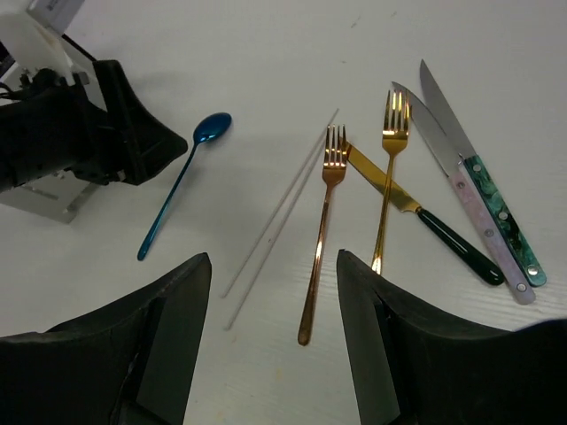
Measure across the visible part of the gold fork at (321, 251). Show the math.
True size ≈ 21.0 cm
Edge pixels: (309, 340), (339, 125)
Apparent size = √((339 - 309)² + (340 - 125)²) = 217 px
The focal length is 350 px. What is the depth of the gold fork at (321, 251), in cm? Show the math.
Depth = focal length · true size / apparent size = 350 · 21.0 / 217 = 33.9 cm
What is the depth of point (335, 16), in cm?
41.7
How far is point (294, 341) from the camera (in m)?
0.314
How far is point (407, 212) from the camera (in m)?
0.311
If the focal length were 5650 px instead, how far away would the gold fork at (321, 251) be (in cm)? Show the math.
Depth = focal length · true size / apparent size = 5650 · 21.0 / 217 = 546.8 cm
